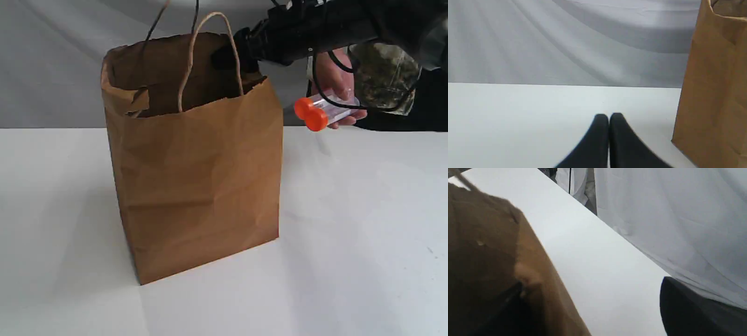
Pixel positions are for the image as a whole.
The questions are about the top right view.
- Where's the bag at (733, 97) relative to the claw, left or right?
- Right
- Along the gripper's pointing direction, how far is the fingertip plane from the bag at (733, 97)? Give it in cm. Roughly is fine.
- Around 19 cm
